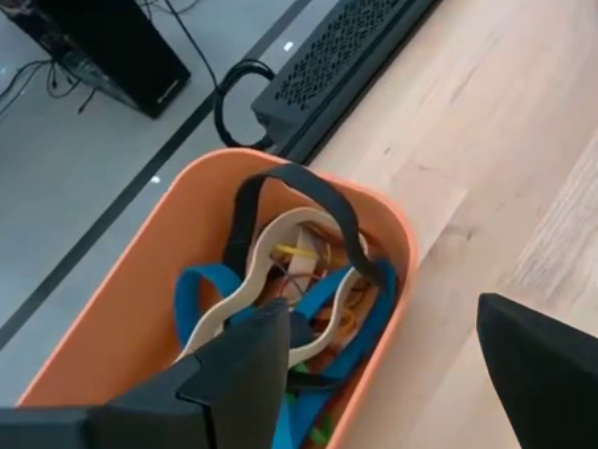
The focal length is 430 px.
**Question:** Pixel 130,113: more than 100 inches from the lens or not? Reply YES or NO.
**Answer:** NO

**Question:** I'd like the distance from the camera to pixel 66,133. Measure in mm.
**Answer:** 1876 millimeters

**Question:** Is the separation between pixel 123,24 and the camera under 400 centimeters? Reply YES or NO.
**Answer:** YES

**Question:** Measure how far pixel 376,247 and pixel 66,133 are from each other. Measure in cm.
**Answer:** 195.3 centimeters

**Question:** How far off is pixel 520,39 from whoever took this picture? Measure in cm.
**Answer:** 31.1 centimeters

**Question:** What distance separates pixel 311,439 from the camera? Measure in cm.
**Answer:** 22.7 centimeters

